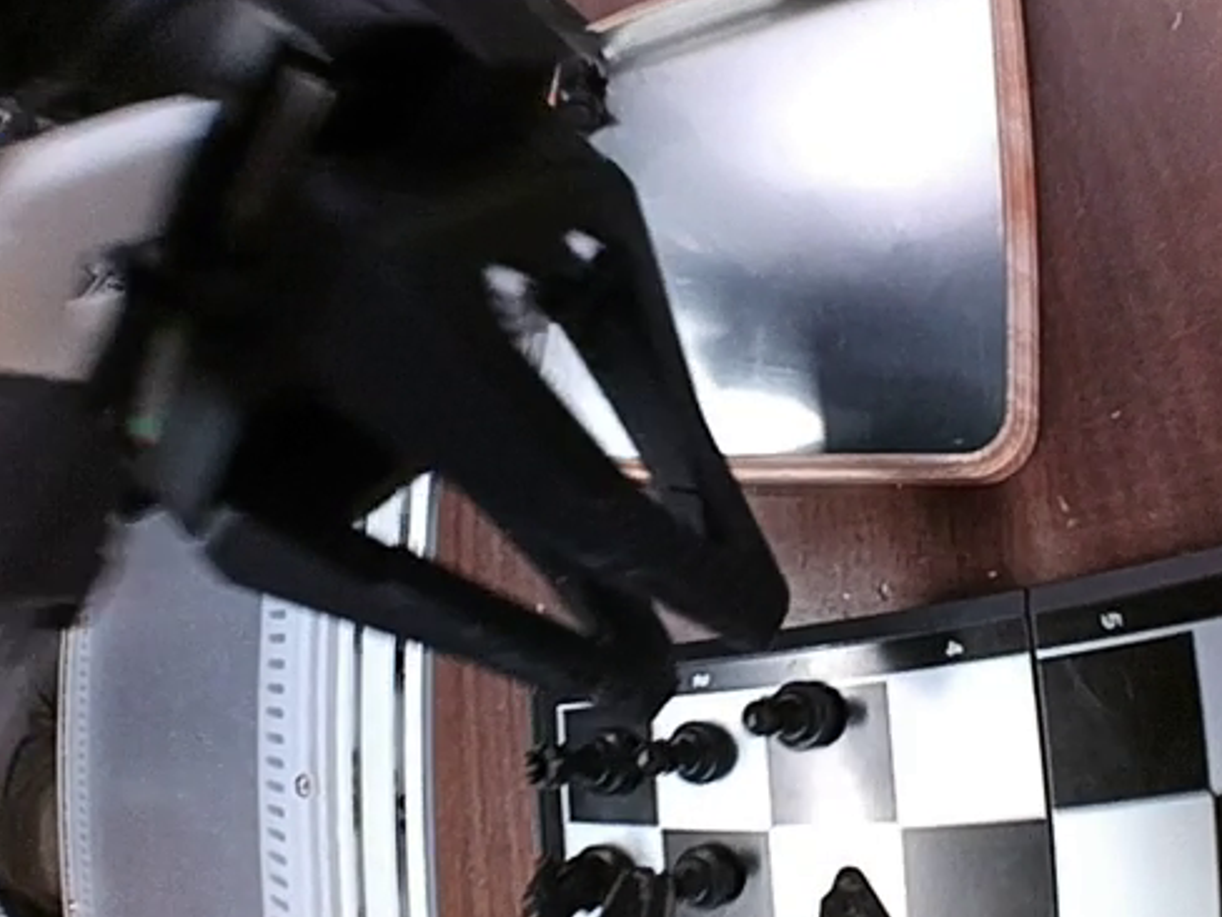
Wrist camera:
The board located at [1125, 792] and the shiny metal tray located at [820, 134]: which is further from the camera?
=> the shiny metal tray
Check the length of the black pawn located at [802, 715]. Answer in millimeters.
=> 22 mm
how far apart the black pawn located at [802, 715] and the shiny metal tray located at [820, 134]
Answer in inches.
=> 6.3 in
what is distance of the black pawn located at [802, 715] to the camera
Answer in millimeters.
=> 176 mm
